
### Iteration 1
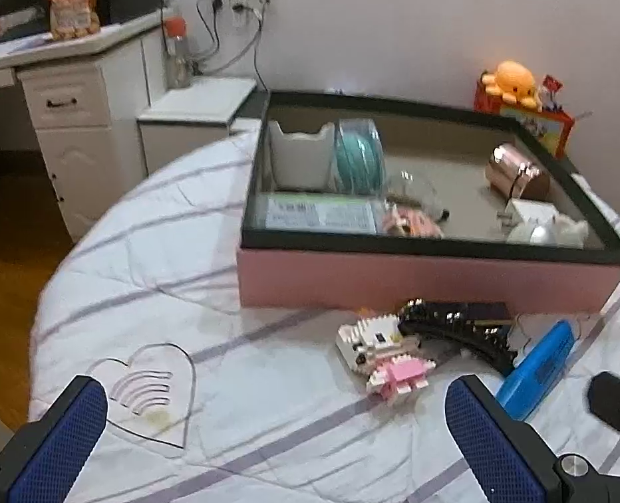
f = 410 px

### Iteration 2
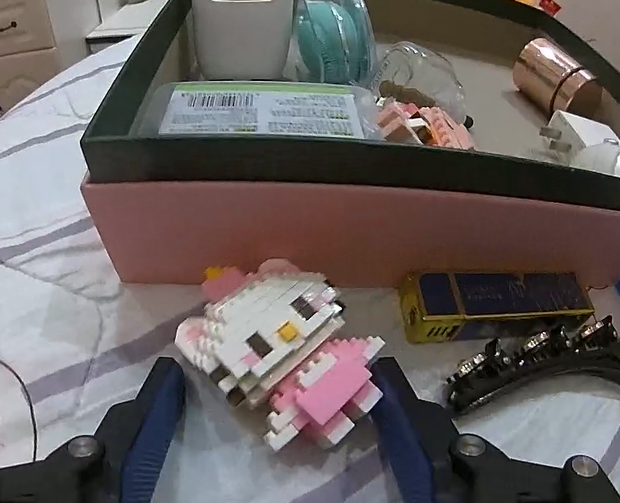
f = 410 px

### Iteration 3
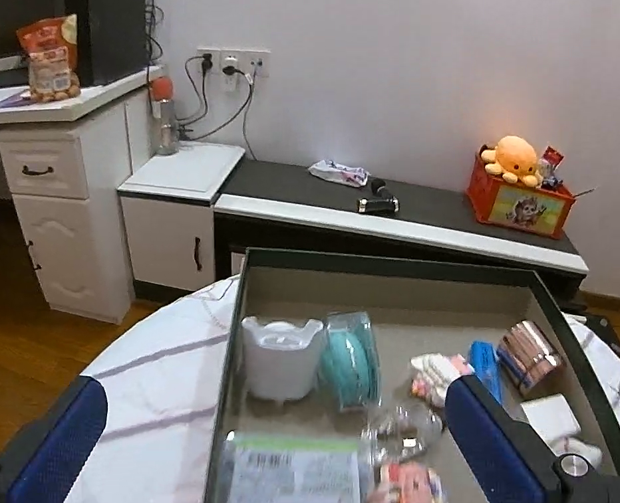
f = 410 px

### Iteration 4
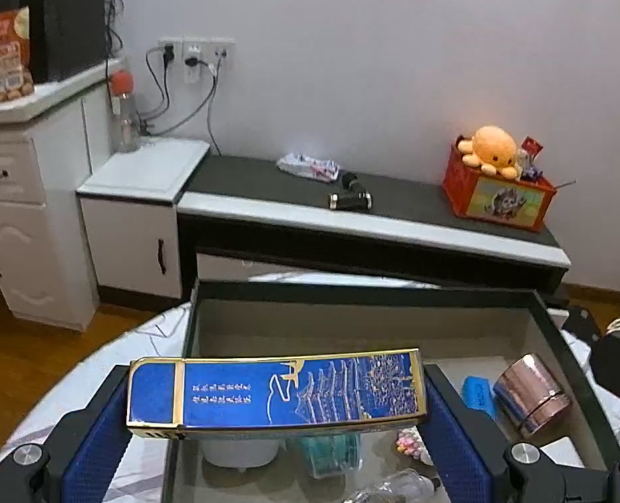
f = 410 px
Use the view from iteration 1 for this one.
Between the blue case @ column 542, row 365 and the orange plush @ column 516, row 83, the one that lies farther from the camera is the orange plush.
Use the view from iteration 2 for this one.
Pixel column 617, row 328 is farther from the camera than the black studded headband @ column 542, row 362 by 1 inch.
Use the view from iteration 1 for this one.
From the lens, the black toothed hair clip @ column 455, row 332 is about 9 inches away.
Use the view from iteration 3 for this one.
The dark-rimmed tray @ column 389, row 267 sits 14 inches from the camera.
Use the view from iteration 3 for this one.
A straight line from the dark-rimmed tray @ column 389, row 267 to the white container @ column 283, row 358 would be 5 inches long.
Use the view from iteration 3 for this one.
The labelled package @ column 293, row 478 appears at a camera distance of 8 inches.
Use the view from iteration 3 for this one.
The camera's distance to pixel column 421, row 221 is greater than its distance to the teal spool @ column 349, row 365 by 36 inches.
